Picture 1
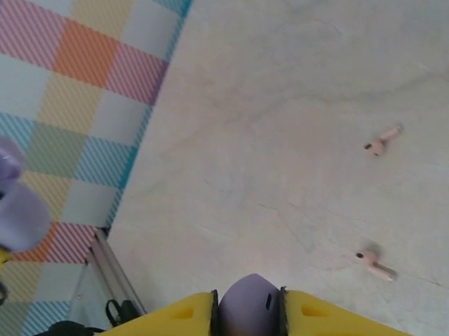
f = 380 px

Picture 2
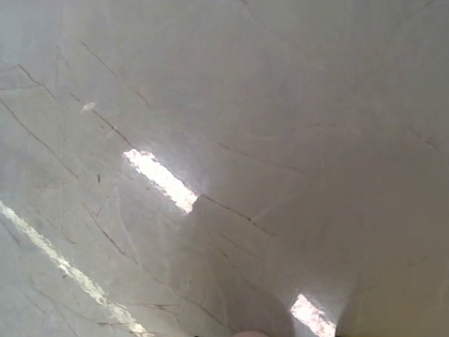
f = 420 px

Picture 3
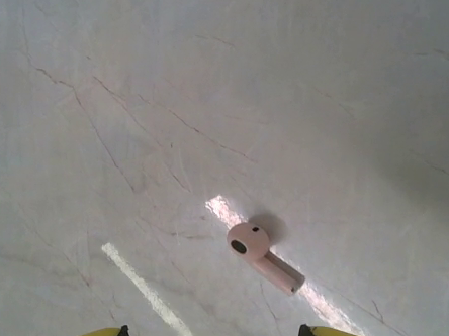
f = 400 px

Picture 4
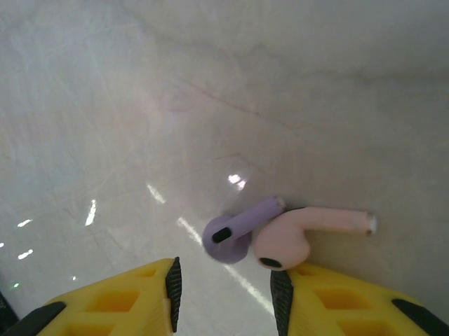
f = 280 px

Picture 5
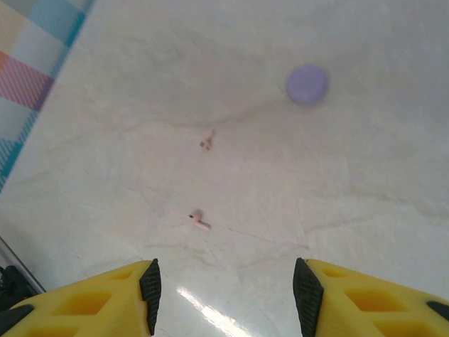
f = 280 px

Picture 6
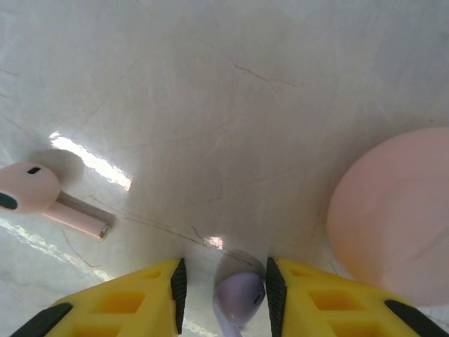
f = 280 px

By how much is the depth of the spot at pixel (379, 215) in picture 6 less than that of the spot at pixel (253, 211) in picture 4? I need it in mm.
22
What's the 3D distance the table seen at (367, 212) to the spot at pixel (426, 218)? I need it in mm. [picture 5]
52
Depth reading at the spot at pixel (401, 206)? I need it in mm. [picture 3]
126
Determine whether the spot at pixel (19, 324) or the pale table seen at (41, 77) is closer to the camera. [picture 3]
pale table seen at (41, 77)
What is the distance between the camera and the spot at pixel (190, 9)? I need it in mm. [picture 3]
153
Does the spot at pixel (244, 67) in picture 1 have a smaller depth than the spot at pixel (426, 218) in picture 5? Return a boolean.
False
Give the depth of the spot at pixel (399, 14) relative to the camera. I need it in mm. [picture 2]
66
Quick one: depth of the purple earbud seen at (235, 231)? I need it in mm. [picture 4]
86
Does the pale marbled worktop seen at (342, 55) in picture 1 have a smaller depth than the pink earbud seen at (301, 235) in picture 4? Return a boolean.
False
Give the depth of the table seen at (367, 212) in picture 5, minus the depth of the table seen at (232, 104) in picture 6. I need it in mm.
223
